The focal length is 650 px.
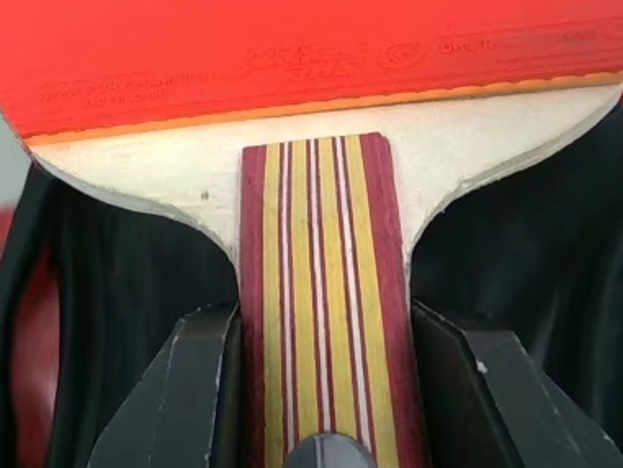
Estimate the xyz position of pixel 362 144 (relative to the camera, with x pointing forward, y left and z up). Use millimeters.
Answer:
(106, -8, 14)

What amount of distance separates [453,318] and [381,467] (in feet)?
0.066

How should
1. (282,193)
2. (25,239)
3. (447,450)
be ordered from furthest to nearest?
(25,239) > (282,193) > (447,450)

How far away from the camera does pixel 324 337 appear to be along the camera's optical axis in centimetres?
8.5

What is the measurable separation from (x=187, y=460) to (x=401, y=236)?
0.049m

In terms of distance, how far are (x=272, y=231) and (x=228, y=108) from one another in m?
0.032

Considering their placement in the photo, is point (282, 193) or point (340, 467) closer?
point (340, 467)

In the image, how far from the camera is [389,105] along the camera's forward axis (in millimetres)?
114

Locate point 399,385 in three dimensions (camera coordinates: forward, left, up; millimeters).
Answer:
(83, -11, -19)

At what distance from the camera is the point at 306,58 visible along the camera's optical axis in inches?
4.66

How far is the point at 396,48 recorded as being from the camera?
11.8 centimetres

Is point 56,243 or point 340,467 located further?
point 56,243

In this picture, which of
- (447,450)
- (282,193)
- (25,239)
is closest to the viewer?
(447,450)

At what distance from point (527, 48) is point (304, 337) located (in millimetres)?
66

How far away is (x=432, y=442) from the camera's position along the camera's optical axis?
8.0 centimetres

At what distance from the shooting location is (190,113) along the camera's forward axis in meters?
0.117

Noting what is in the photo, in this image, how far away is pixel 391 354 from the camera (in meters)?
0.085

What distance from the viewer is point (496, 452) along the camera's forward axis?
6.5cm

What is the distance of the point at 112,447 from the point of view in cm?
6.1

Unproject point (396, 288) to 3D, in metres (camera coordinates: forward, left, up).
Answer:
(0.090, -0.011, -0.008)

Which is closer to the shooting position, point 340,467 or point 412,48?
point 340,467
